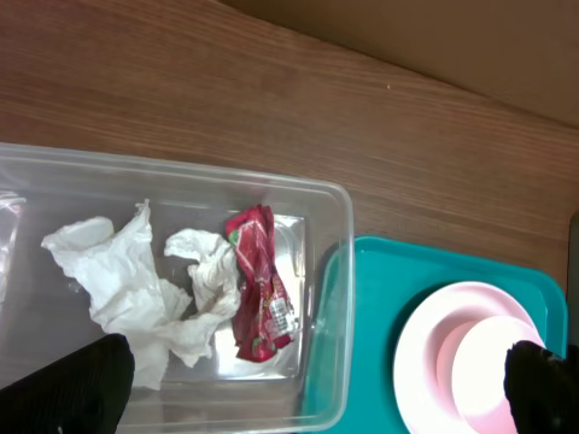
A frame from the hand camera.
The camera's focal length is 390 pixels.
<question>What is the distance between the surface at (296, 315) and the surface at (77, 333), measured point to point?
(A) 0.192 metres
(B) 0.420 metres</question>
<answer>A</answer>
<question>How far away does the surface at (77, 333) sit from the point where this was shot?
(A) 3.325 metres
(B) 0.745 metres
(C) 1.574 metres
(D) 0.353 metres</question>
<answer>D</answer>
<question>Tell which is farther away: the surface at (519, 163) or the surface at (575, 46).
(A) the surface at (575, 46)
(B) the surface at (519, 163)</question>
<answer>B</answer>
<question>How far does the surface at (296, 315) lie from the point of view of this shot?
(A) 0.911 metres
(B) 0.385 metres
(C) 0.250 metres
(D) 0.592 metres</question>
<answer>B</answer>
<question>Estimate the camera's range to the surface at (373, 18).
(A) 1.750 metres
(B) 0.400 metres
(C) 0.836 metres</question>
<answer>B</answer>
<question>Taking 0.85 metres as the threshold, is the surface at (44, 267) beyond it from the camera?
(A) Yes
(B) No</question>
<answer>B</answer>
